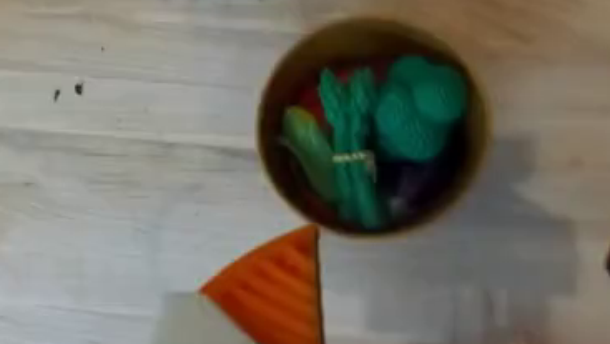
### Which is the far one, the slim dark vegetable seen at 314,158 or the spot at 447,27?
The spot at 447,27 is the farther one.

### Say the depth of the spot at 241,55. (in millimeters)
Roughly 477 millimeters.

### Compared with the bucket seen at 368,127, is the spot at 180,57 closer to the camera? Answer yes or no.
no

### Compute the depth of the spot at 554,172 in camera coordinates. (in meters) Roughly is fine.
I'd estimate 0.44 meters.

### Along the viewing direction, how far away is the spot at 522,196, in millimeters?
Its depth is about 438 millimeters.

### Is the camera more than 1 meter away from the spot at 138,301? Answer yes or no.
no

